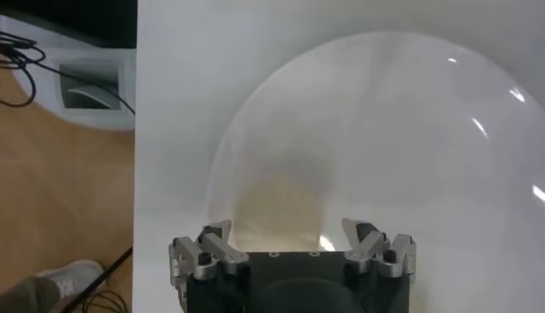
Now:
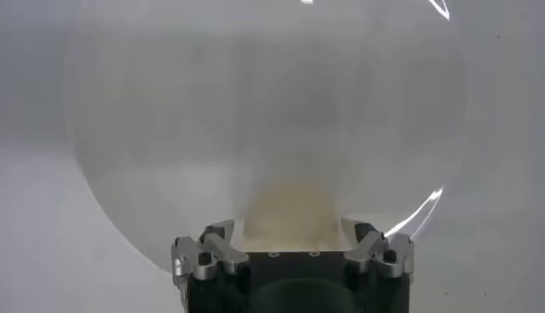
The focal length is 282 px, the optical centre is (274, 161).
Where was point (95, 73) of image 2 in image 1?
[229, 188]
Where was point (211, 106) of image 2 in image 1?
[318, 215]
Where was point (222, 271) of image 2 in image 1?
on the gripper
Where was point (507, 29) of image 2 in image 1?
out of view
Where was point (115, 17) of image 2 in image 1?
[248, 145]
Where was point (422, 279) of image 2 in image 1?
out of view
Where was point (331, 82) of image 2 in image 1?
[427, 196]
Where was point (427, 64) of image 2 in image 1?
[523, 182]
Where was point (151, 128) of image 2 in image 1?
[267, 232]
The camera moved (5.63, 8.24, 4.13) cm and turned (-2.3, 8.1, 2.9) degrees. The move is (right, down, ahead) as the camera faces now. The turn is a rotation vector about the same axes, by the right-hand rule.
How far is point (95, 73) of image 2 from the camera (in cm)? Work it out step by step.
Match in image 1: (229, 188)
Lens distortion: small
Without the rotation = (229, 188) rotated by (2.3, -8.1, -2.9) degrees = (188, 181)
Parallax in y = 181 − 73 = 108 px
Pixels from centre = 181 − 161 = 20 px
Depth = (focal length × move down − pixels from centre × move ahead) / parallax = (282 × 8.24 − 20 × 4.13) / 108 = (2323.68 − 82.6) / 108 = 2241.08 / 108 = 20.8 cm
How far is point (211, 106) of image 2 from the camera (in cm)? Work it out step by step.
Match in image 1: (318, 215)
Lens distortion: small
Without the rotation = (318, 215) rotated by (2.3, -8.1, -2.9) degrees = (280, 201)
Parallax in y = 201 − 106 = 95 px
Pixels from centre = 201 − 161 = 40 px
Depth = (focal length × move down − pixels from centre × move ahead) / parallax = (282 × 8.24 − 40 × 4.13) / 95 = (2323.68 − 165.2) / 95 = 2158.48 / 95 = 22.7 cm
